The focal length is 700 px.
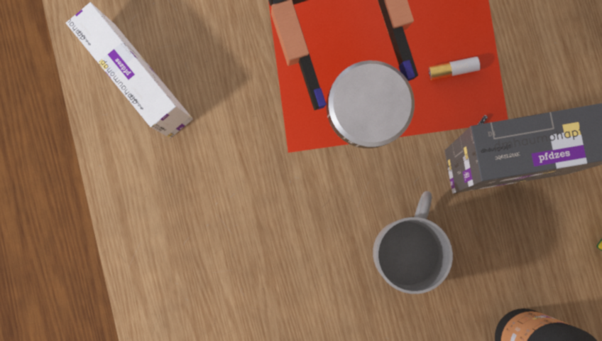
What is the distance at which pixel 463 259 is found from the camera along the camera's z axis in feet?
3.02

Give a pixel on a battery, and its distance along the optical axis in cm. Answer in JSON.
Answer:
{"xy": [454, 68], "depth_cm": 92.6}

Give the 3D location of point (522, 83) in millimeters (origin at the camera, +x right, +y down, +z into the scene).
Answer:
(294, -116, 936)

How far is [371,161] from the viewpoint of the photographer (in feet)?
3.09

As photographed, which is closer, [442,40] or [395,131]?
[395,131]

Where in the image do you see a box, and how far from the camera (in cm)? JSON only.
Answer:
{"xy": [526, 148], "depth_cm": 72.0}

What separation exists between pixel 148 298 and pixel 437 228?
1.309ft

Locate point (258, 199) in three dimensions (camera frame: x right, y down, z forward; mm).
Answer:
(-58, 39, 947)

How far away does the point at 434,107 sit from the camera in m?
0.94

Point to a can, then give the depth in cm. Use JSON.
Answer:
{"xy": [370, 104], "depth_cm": 68.6}

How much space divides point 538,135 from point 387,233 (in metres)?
0.27

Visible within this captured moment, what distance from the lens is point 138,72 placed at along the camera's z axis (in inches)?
34.49

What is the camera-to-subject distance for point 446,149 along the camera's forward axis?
0.92 meters

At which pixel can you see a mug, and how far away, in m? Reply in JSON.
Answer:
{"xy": [413, 251], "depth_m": 0.922}

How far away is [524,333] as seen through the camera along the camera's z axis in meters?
0.78

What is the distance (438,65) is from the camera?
930 mm

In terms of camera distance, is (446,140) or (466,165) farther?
(446,140)

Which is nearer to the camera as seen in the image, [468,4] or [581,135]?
[581,135]

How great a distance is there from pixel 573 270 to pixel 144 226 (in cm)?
56.8

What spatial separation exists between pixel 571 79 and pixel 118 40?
1.941 feet

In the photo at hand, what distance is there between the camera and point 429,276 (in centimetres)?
91.3
